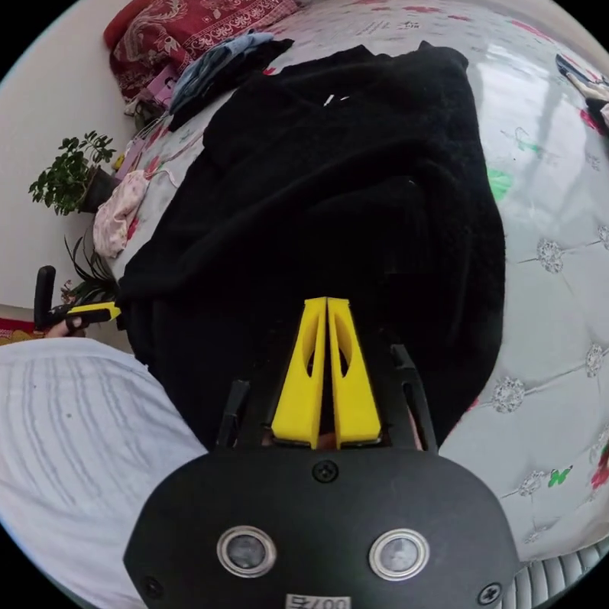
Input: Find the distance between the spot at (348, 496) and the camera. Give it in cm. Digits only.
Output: 3.8
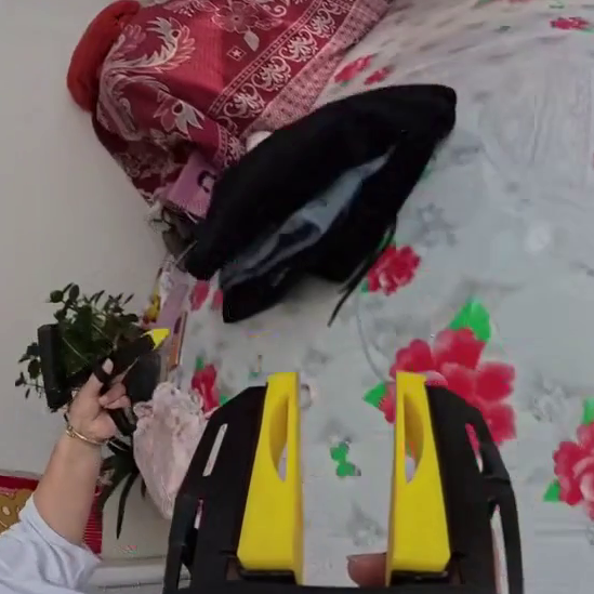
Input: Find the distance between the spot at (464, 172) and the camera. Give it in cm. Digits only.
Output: 39.1
